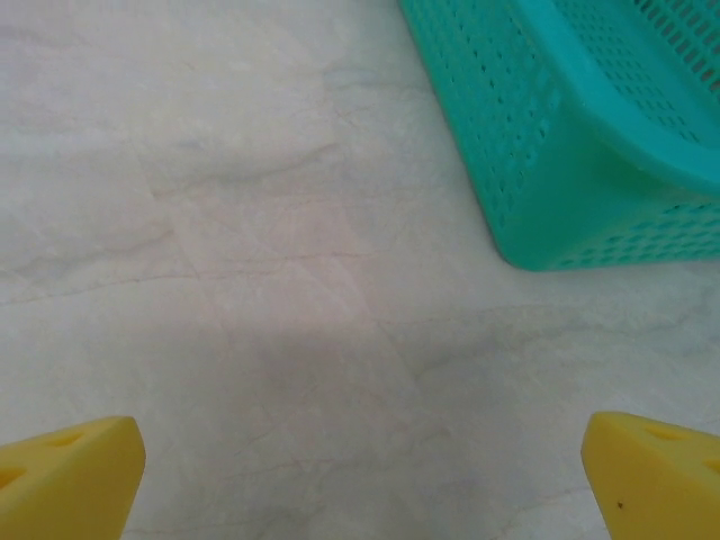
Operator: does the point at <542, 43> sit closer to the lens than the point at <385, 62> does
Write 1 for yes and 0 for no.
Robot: 1
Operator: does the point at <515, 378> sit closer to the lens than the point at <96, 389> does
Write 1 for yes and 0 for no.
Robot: 0
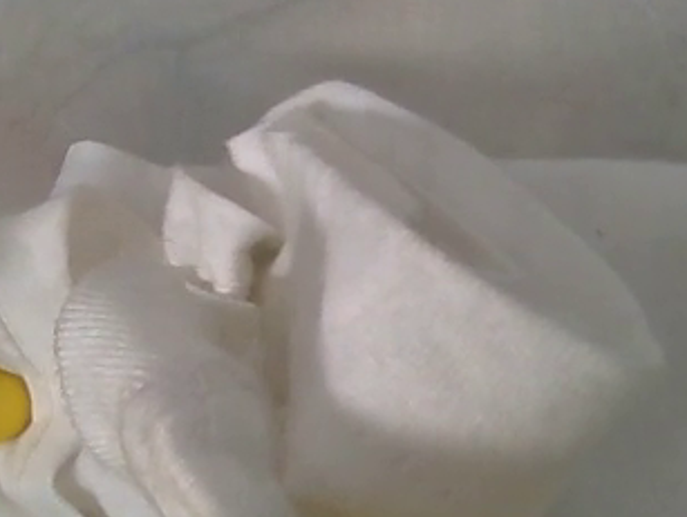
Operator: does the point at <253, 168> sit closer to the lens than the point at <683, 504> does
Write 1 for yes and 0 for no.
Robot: 1
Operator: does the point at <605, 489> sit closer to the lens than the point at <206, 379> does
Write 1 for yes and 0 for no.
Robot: 0
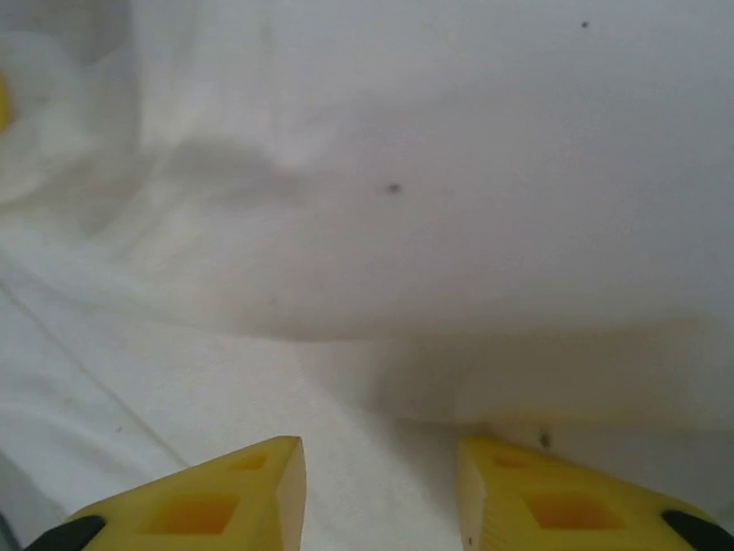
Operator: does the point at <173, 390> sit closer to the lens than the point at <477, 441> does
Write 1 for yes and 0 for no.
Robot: 0
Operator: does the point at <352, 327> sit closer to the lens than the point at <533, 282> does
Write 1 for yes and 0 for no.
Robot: 0
